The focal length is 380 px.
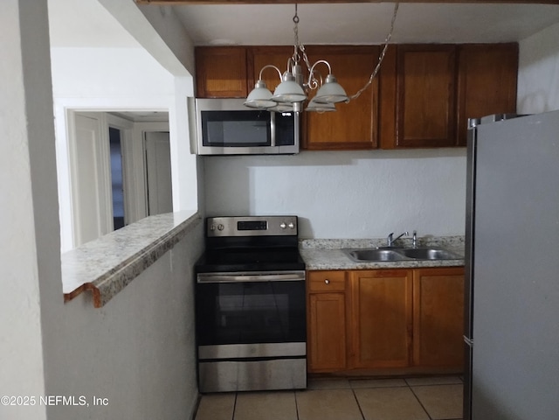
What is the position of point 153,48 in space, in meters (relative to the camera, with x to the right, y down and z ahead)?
(-0.62, -0.79, 1.85)

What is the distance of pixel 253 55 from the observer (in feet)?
8.23

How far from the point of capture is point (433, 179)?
2877 millimetres

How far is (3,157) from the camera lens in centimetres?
69

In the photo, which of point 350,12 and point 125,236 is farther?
point 350,12

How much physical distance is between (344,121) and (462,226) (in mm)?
1255

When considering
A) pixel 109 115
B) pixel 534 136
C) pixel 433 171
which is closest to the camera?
pixel 534 136

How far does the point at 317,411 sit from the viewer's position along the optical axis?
220 cm

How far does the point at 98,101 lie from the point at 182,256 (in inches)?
53.6

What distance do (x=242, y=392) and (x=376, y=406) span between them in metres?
0.83

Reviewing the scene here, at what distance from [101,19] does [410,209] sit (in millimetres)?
2388

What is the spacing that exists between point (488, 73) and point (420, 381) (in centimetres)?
212

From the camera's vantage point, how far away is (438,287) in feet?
7.92

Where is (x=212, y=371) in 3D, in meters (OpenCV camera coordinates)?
(-0.42, 1.00, 2.35)

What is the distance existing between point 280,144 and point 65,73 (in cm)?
156

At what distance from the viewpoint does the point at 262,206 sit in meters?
2.87

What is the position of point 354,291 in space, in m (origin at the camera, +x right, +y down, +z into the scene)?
(0.48, 0.52, 2.40)

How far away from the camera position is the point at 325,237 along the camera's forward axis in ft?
9.52

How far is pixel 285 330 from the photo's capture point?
2.35 metres

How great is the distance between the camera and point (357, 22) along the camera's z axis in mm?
2178

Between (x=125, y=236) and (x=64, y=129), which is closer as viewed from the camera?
(x=125, y=236)

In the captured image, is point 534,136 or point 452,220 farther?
point 452,220

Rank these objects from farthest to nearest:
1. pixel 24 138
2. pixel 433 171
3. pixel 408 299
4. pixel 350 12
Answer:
pixel 433 171 → pixel 408 299 → pixel 350 12 → pixel 24 138
